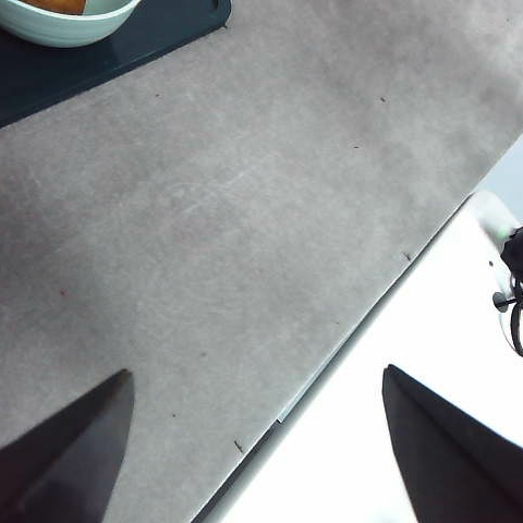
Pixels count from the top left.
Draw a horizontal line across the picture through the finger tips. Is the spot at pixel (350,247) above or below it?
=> above
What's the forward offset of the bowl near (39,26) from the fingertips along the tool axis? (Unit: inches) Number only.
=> 8.2
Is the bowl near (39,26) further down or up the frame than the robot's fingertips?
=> up
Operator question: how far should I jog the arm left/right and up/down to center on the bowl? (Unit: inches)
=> left by 5.0, up by 3.8
